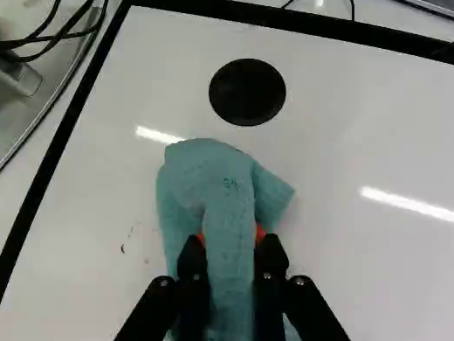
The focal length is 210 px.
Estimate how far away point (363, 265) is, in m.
0.198
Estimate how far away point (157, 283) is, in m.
0.122
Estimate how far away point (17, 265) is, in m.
0.210
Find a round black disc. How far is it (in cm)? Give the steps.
Location: (247, 92)
Opposite edges: (209, 92), (285, 92)
Apparent size = 285 - 209 = 76 px
True size: about 8.9 cm
Depth = focal length * true size / apparent size = 210 * 8.9 / 76 = 24.6 cm
